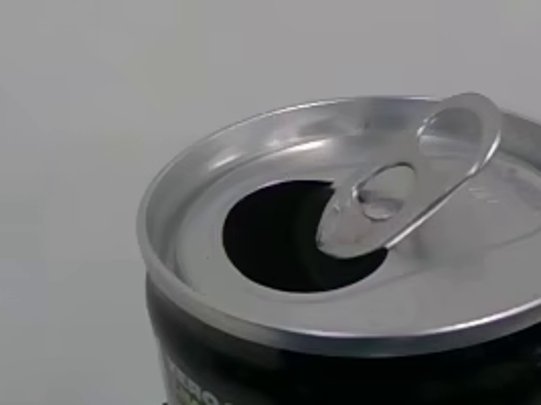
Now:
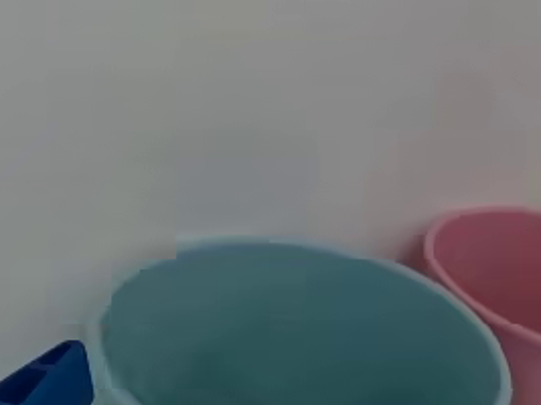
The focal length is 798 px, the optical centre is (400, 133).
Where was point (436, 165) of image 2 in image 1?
out of view
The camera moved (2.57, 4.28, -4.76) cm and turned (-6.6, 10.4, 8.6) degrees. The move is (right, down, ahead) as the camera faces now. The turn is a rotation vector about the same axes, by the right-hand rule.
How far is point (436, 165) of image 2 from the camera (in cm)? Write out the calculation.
Match in image 1: out of view, so can't triangulate
Depth by eye ≈ 44.8 cm
